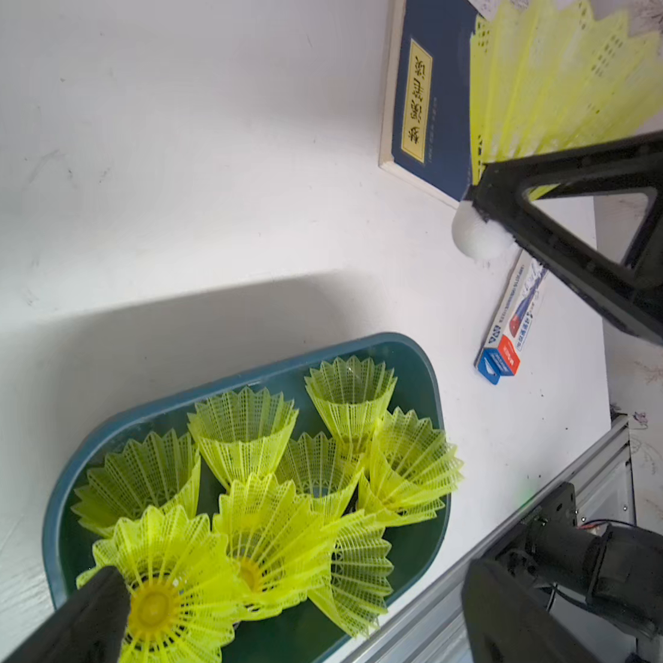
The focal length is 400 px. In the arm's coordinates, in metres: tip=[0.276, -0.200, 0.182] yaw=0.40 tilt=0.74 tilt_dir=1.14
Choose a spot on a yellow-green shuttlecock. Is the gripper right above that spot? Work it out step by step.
Yellow-green shuttlecock: at (174, 565)
Where the gripper would land: (144, 452)
Offset right in the picture ≈ 0.006 m
Offset up in the picture ≈ -0.047 m
Picture right, in the arm's axes = (cos(yaw), sin(yaw)) = (cos(0.40), sin(0.40)) = (0.921, 0.389)
Picture up, in the arm's axes = (-sin(yaw), cos(yaw)) = (-0.389, 0.921)
Move = offset right × picture right + offset up × picture up = 0.006 × (0.921, 0.389) + (-0.047) × (-0.389, 0.921) = (0.024, -0.041) m
Target = tip + move = (0.276, -0.200) + (0.024, -0.041) = (0.300, -0.241) m
Length of the move = √(0.024² + (-0.041)²) = 0.048 m
Lined up (within 0.02 m)? 0.048 ≥ 0.02, so no
